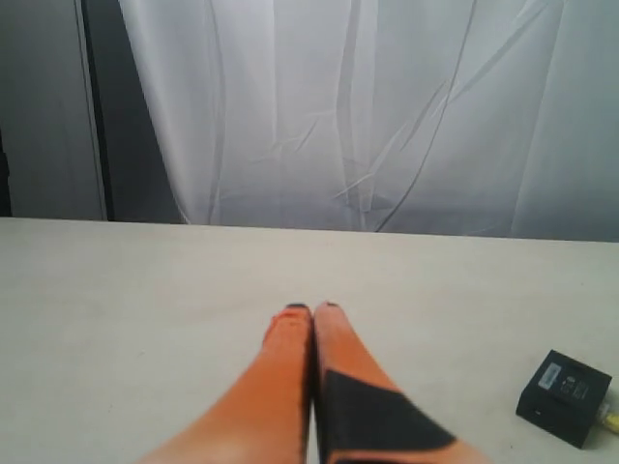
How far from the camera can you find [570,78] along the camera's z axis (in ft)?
2.42

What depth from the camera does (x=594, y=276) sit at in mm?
652

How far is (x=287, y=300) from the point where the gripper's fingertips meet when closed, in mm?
437

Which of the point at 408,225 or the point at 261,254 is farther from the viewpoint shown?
the point at 408,225

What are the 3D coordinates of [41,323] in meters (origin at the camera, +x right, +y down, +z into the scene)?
(-0.269, 0.113, 0.485)

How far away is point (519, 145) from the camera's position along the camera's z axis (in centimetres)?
78.3

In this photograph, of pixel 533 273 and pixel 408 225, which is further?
pixel 408 225

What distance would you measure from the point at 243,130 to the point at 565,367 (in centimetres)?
53.6

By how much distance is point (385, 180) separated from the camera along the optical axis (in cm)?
80.6

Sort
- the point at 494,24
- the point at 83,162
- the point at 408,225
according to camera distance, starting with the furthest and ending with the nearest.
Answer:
the point at 83,162
the point at 408,225
the point at 494,24

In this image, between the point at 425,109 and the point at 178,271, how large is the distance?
44.9cm

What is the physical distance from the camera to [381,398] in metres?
0.08

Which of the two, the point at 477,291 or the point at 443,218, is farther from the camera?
the point at 443,218

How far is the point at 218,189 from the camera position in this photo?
2.572 feet

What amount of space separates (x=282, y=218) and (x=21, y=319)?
42.8 cm

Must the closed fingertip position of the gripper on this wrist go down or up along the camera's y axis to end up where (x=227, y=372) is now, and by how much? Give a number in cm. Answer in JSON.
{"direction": "down", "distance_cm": 11.6}

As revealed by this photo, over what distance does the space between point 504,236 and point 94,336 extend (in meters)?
0.68

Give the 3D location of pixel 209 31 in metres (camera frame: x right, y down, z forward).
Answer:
(-0.142, -0.259, 0.690)

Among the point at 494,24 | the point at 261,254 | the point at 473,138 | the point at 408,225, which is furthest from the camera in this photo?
the point at 408,225

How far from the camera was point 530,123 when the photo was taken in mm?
767

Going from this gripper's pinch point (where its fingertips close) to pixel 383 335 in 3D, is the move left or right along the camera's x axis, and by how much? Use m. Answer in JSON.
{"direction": "right", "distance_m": 0.078}

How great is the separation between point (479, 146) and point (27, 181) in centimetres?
93.6

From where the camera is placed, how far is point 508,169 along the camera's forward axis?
0.80m

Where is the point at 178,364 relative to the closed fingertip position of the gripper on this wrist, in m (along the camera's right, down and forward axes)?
(-0.121, 0.111, 0.323)

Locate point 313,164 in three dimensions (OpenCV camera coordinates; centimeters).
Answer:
(1.0, -7.6, 79.0)

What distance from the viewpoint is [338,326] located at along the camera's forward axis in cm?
10.2

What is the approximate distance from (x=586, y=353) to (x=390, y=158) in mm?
404
